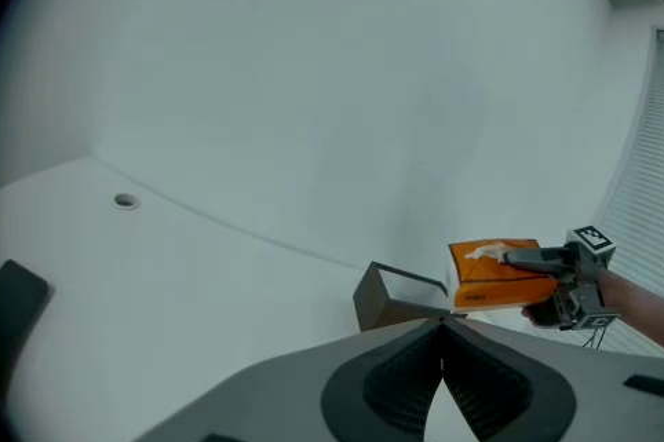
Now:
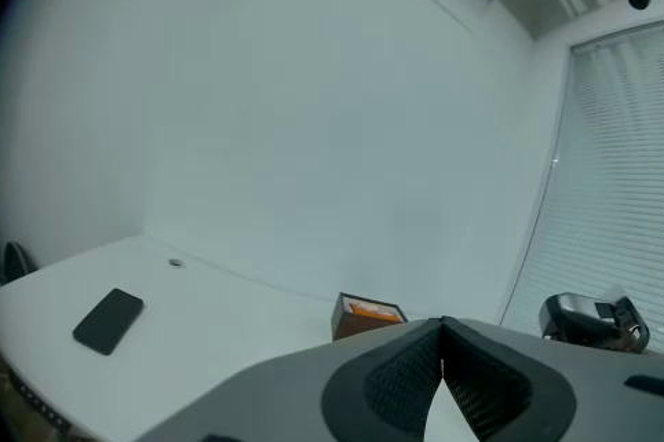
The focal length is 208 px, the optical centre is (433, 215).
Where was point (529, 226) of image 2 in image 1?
[597, 213]
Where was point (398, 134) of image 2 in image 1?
[477, 58]
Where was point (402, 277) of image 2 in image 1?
[442, 247]
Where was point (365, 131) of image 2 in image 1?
[437, 40]
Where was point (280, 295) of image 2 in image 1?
[277, 260]
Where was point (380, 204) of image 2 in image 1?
[438, 147]
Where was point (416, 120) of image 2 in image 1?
[500, 48]
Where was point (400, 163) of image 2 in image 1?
[472, 96]
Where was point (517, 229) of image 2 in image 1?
[581, 213]
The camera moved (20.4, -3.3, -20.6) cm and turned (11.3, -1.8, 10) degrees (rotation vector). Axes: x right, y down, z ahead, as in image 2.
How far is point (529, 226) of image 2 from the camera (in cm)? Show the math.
In image 1: (597, 213)
Lens distortion: too large to triangulate
Depth ≈ 81.9 cm
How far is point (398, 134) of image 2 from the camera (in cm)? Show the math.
In image 1: (477, 58)
Lens distortion: too large to triangulate
Depth ≈ 77.6 cm
